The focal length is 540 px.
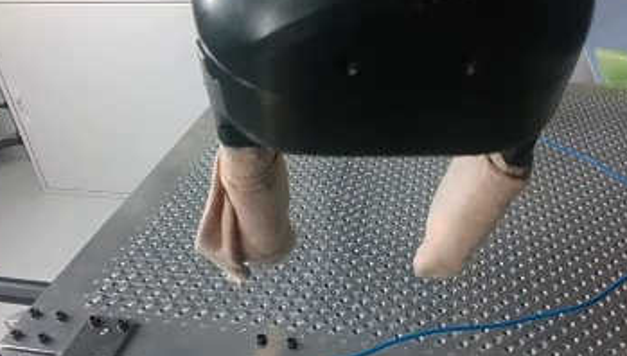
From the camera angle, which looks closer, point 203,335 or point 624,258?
point 203,335

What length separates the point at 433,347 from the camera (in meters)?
0.49

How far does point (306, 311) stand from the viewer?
54.4 centimetres

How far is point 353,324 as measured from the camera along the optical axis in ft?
1.73

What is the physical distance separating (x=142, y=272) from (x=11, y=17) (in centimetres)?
144.9

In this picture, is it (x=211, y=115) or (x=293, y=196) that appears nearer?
(x=293, y=196)

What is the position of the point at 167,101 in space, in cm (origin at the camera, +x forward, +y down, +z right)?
(178.2, -24.3, -46.5)

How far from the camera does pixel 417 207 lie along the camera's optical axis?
2.266 ft

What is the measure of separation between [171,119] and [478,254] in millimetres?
1399

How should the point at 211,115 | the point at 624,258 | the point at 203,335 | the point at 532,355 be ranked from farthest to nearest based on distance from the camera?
the point at 211,115 → the point at 624,258 → the point at 203,335 → the point at 532,355

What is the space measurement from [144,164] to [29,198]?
0.46 meters

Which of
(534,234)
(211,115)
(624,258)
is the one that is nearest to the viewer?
(624,258)

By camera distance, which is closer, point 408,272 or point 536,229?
point 408,272

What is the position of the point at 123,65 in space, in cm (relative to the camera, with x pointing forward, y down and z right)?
(174.2, -34.7, -59.0)

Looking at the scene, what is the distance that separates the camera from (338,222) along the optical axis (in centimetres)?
67.3

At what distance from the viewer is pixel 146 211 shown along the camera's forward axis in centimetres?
71.6

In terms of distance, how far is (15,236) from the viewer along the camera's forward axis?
5.947ft

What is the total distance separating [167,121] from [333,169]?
1166mm

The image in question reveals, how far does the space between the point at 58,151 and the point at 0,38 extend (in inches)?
15.80

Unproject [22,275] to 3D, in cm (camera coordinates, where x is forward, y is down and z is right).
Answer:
(163.8, 29.1, -86.0)

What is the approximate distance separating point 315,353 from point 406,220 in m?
0.23

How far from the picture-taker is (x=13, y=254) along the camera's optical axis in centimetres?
173.2

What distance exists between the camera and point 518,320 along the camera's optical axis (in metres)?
0.51
